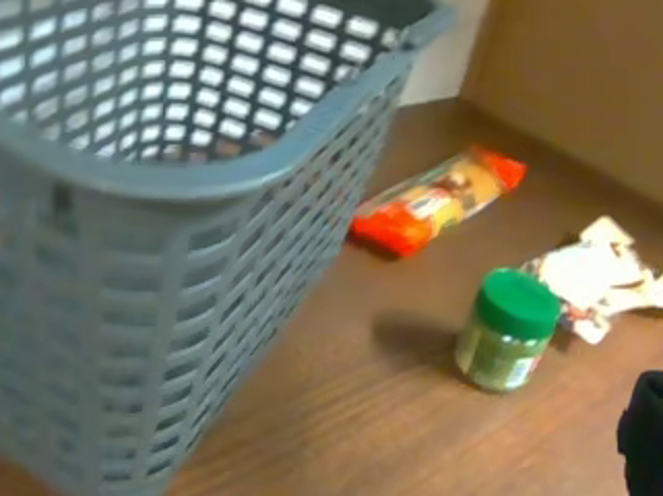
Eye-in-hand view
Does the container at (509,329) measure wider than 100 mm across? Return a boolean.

false

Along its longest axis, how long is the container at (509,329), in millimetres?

Looks like 101 mm.

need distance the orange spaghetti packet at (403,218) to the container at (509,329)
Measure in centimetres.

roughly 21.1 cm

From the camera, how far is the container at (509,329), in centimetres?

Approximately 53.3 cm.

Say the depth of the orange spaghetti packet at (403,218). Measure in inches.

That's 28.4 in.

